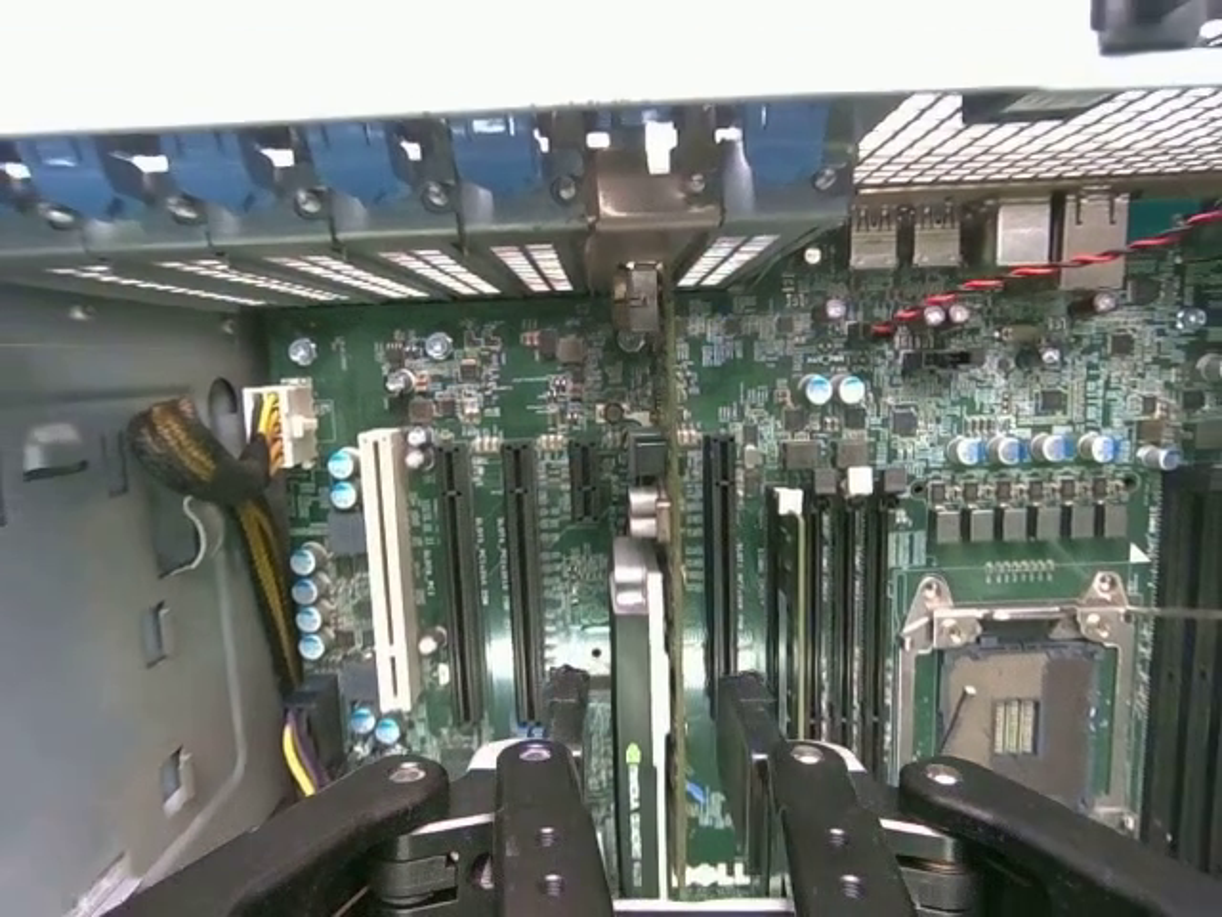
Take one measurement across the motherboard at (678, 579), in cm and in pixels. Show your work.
Actual size ≈ 27.2 cm
Edge pixels: (299, 617), (1157, 532)
Size in pixels = √((1157 − 299)² + (617 − 532)²) = 862 px
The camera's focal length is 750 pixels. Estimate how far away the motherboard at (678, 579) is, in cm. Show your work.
Depth = focal length × actual size / size in pixels = 750 × 27.2 / 862 = 23.7 cm
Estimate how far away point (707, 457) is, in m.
0.230
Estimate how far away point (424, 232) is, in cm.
12.1
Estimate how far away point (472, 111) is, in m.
0.078
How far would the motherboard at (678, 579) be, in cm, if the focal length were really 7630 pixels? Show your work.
Depth = focal length × actual size / size in pixels = 7630 × 27.2 / 862 = 240.8 cm
